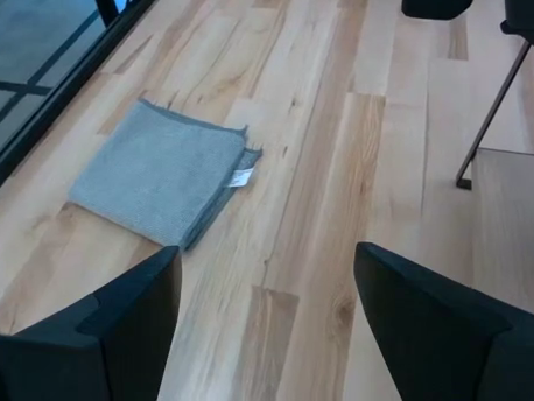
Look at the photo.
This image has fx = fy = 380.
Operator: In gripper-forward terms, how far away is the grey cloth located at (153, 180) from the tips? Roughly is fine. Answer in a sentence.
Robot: In the gripper's forward direction, the gap from the tips to the grey cloth measures 11 inches.
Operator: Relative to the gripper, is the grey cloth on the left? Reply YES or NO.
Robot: YES
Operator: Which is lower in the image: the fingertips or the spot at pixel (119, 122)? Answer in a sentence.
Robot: The fingertips are lower in the image.
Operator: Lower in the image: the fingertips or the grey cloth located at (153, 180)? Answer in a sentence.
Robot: The fingertips are lower in the image.
